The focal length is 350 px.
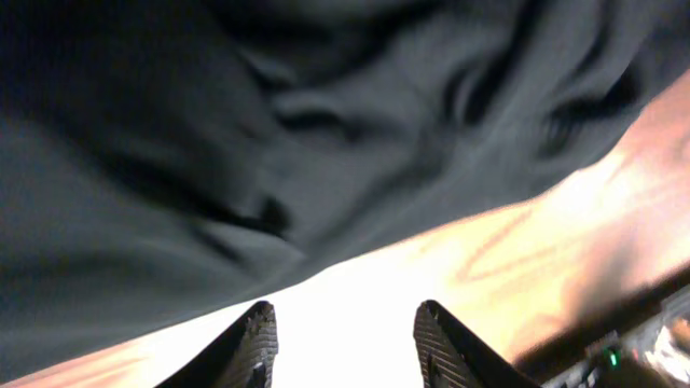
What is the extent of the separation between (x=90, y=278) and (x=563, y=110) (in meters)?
0.241

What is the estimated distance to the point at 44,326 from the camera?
144 mm

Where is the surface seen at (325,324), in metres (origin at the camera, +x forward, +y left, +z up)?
(0.227, 0.015, -0.084)

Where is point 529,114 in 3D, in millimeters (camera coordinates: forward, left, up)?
(173, -90, 40)

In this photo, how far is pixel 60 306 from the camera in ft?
0.476

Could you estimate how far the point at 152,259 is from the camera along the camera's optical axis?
152 millimetres

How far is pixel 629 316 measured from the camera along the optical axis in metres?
0.386

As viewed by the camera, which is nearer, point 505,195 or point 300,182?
point 300,182

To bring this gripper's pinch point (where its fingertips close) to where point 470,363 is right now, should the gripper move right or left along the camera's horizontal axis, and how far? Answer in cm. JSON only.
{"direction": "right", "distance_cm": 2.2}

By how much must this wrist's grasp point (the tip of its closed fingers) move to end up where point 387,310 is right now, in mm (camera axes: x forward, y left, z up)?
(149, -29, -47)

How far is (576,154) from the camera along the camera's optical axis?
193mm

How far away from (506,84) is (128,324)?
0.193 m

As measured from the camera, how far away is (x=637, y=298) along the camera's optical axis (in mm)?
402

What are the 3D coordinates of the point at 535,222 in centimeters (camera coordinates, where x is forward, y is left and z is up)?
(27.0, -14.5, -2.1)

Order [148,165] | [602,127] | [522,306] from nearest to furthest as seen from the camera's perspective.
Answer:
1. [148,165]
2. [602,127]
3. [522,306]

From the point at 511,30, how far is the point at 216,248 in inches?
6.18

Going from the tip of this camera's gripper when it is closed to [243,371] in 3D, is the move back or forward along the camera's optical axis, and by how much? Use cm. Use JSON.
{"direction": "back", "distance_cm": 2.7}

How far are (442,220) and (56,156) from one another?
0.179 m

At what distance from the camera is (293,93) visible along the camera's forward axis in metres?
0.138

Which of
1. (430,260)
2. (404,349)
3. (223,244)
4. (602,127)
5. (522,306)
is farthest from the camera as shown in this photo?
(522,306)

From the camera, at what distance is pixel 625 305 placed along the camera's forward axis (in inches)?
15.58

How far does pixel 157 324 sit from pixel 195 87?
0.355 ft

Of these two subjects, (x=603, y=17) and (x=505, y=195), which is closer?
(x=603, y=17)

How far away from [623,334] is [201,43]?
0.462 meters

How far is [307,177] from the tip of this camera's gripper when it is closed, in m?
0.075

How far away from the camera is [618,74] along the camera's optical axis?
167 mm

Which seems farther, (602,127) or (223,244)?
(602,127)
